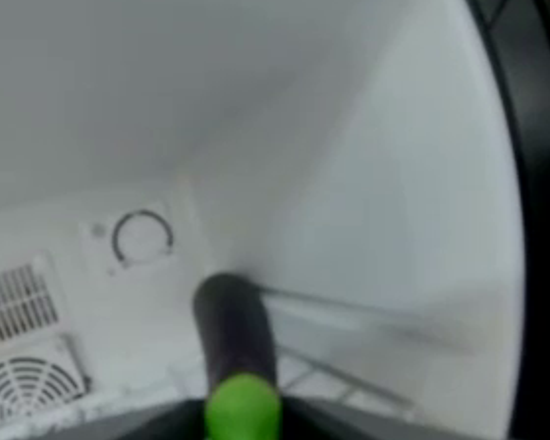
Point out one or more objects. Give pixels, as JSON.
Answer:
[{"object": "eggplant", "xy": [238, 338]}]

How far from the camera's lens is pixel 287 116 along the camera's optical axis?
12.7 cm

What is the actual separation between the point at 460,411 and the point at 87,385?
0.222 metres

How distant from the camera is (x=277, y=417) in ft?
0.300

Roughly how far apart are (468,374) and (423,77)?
9.6 centimetres

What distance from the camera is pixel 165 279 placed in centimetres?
21.1

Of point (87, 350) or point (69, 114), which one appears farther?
point (87, 350)

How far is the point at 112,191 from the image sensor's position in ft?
0.642

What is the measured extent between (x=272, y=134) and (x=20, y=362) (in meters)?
0.216

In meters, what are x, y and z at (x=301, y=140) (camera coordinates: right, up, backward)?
(0.011, 0.034, -0.125)

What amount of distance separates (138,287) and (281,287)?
111 millimetres

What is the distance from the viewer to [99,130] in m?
0.109

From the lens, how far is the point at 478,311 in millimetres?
82

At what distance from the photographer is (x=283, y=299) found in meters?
0.164

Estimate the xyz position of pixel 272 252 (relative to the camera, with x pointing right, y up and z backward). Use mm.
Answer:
(-1, -18, -163)

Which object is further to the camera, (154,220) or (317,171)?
(154,220)

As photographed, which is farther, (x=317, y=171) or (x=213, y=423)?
(x=317, y=171)

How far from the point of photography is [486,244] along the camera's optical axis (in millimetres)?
78
